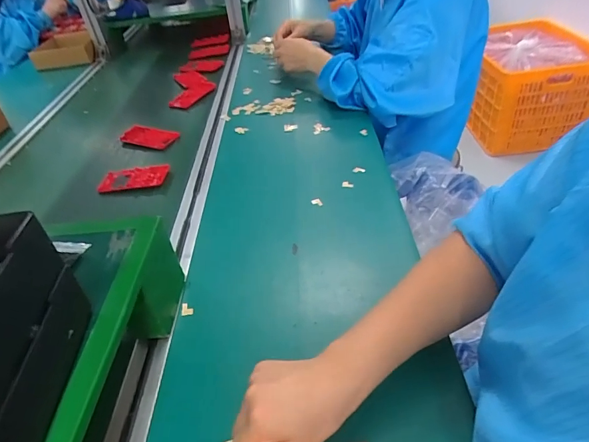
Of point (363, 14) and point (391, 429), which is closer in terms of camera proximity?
point (391, 429)

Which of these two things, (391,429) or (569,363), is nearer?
(569,363)

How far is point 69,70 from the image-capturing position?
49.18 inches

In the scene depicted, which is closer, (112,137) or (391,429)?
(391,429)

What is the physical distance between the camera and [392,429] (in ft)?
1.170

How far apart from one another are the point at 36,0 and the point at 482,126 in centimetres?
195.0

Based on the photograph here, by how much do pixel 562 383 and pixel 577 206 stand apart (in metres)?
0.101

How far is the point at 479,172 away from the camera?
1.863m

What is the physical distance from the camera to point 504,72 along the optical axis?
176.1 cm

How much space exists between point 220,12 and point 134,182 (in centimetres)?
94.0

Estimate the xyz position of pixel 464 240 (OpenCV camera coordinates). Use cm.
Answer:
(15.9, 1.8, 38.0)

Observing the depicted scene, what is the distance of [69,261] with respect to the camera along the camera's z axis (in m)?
0.406

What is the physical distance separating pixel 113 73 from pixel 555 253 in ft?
4.625

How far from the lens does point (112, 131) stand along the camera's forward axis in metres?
1.040

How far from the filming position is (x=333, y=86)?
82.5 centimetres

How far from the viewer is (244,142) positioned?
819 millimetres

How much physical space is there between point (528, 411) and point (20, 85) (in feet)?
6.236

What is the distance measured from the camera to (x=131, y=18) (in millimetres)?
1342

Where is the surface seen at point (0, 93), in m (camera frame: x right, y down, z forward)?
(-1.162, -0.503, 1.580)

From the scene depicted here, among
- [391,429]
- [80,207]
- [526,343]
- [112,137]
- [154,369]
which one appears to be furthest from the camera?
[112,137]

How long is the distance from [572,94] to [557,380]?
1815 mm

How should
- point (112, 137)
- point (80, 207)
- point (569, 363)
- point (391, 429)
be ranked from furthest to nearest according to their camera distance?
1. point (112, 137)
2. point (80, 207)
3. point (391, 429)
4. point (569, 363)

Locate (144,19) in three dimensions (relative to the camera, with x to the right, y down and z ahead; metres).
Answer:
(-0.529, -0.708, 1.413)
